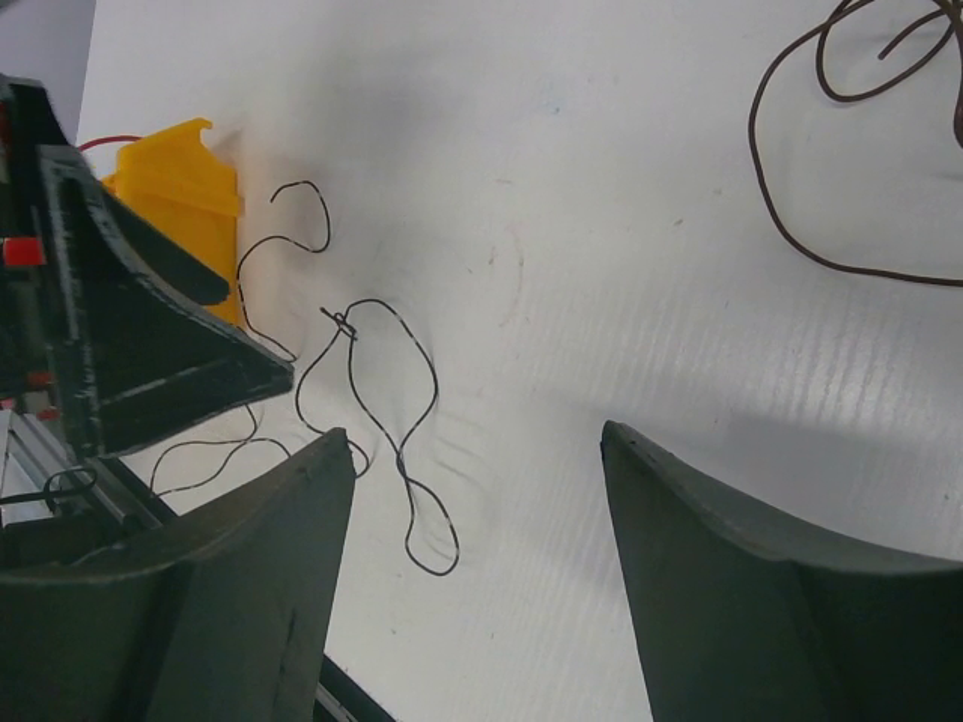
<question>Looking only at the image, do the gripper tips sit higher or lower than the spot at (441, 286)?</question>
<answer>In the image, the gripper tips appear lower than the spot at (441, 286).</answer>
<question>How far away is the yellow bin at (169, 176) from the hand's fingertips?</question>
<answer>About 31.9 centimetres straight-line.</answer>
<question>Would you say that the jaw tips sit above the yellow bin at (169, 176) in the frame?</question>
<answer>No.</answer>
